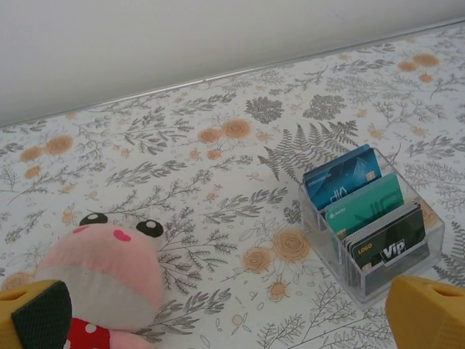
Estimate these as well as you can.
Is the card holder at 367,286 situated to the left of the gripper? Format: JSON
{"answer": false}
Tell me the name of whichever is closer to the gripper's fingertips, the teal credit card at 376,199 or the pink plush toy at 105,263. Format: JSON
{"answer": "pink plush toy"}
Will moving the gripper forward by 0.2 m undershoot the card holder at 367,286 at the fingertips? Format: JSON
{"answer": false}
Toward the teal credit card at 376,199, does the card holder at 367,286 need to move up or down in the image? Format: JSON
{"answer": "up"}
